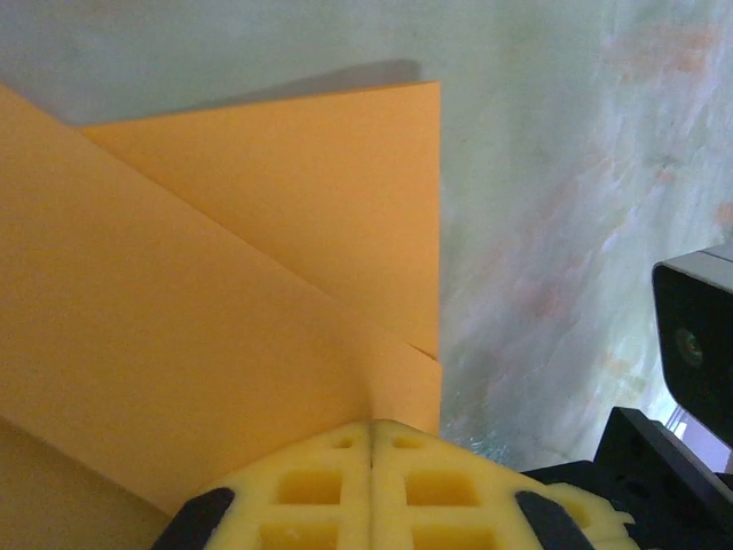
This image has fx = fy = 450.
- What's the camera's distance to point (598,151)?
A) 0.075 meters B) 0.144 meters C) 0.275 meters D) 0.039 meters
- B
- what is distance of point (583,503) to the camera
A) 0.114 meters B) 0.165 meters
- A
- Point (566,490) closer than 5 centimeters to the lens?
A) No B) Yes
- A
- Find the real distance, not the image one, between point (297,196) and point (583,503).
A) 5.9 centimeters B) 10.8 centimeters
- B
